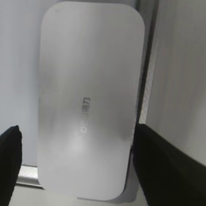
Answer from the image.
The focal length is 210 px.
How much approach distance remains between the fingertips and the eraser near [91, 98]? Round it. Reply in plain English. Ignoring sideways offset, the eraser near [91, 98] is ahead of the fingertips along the gripper's pointing direction by 2 cm.
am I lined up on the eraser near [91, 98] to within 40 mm yes
